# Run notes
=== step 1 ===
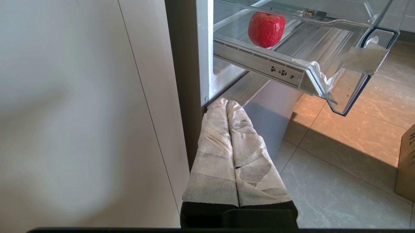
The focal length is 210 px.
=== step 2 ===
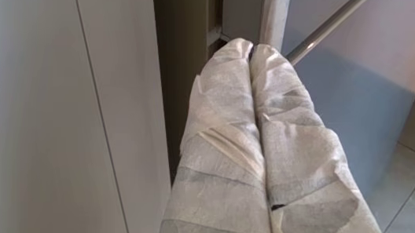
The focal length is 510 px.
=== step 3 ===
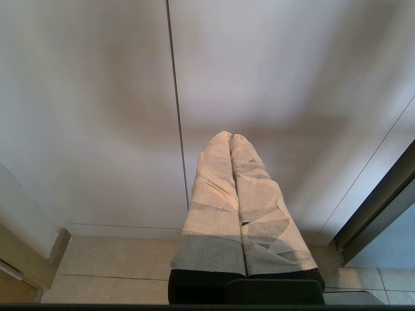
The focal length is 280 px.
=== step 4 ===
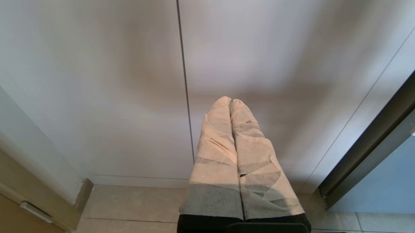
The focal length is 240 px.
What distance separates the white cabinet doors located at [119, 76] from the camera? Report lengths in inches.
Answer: 22
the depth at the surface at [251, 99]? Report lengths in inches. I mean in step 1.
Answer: 18
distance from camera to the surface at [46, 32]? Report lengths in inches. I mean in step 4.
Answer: 18
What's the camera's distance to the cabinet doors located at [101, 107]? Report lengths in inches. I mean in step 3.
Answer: 22
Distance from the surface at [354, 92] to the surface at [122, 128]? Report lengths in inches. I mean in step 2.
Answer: 14
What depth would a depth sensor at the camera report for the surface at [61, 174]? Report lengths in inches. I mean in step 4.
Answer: 33
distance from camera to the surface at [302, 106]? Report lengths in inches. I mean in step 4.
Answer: 25
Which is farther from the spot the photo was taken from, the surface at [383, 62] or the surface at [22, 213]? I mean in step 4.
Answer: surface at [22, 213]
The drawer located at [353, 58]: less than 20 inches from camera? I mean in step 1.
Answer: Yes
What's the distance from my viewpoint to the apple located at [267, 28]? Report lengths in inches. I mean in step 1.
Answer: 17
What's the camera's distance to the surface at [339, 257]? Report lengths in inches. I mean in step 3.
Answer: 42
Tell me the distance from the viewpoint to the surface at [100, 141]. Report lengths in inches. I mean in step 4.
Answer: 30
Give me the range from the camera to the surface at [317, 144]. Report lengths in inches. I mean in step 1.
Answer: 52
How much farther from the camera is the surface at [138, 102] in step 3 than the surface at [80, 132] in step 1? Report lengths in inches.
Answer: 12
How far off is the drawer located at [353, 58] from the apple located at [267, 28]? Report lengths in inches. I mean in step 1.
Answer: 8
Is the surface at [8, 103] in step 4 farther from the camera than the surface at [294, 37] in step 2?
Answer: Yes
